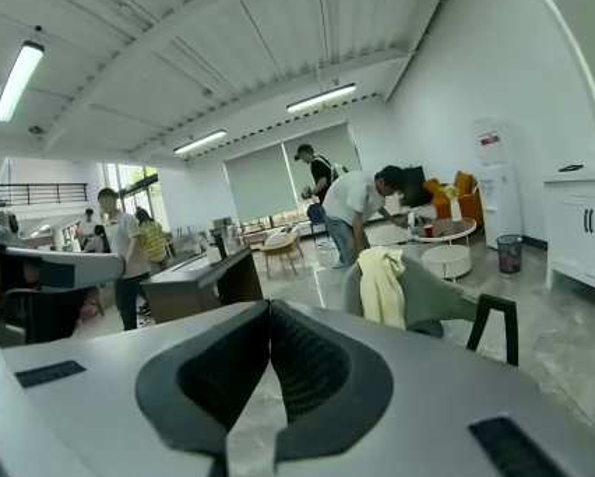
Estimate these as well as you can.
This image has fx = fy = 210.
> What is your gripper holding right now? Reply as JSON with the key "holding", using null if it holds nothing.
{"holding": null}
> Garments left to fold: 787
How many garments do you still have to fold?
I still have 787 garments to fold.
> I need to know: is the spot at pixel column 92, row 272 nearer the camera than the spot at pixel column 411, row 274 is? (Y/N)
Y
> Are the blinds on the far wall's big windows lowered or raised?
The blinds on the far wall are lowered.
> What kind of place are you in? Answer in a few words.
A large, bright indoor room
